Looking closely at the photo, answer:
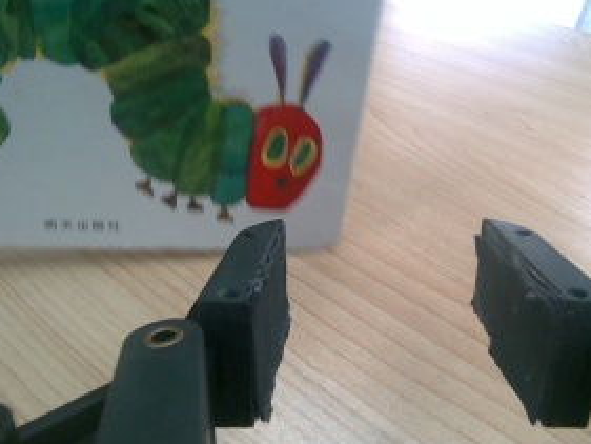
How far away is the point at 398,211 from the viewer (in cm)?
21.0

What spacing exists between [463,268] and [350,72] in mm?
91

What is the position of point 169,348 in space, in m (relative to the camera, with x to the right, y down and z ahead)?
(-0.018, 0.018, 0.068)

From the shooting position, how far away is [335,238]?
0.195m

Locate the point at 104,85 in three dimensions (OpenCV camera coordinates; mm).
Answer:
(-62, -45, 157)

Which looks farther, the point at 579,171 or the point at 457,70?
the point at 457,70

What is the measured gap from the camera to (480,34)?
1.247 feet

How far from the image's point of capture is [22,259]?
7.58 inches

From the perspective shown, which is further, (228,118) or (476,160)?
(476,160)

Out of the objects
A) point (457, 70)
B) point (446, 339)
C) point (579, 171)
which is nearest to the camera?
point (446, 339)

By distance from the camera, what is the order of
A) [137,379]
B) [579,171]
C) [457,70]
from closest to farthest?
1. [137,379]
2. [579,171]
3. [457,70]

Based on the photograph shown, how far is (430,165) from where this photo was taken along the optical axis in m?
0.238

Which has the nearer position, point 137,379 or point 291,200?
point 137,379

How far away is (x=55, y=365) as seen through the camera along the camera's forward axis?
158 millimetres

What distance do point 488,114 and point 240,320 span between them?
10.16 inches

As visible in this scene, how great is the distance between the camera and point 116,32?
148 millimetres

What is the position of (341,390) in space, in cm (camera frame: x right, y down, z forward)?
(1.5, 5.4, 14.6)

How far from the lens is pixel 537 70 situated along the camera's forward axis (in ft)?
1.080

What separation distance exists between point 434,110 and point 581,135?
90 millimetres

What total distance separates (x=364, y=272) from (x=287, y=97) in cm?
7.4

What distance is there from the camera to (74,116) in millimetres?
162

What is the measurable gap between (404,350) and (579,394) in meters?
0.089

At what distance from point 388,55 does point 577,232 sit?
0.205m
